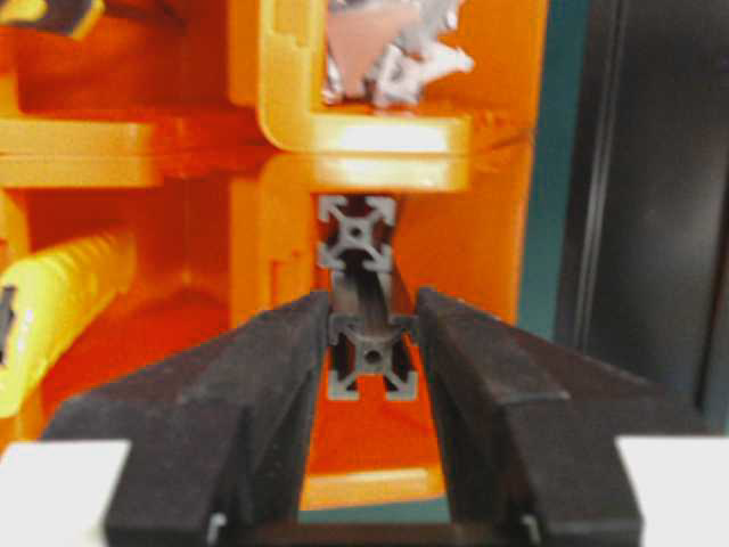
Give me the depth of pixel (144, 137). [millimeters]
230
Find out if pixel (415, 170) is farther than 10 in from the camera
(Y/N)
N
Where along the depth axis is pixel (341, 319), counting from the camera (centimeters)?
15.2
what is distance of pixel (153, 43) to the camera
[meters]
0.326
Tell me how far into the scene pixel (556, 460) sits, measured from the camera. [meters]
0.080
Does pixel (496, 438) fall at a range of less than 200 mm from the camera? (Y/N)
Y
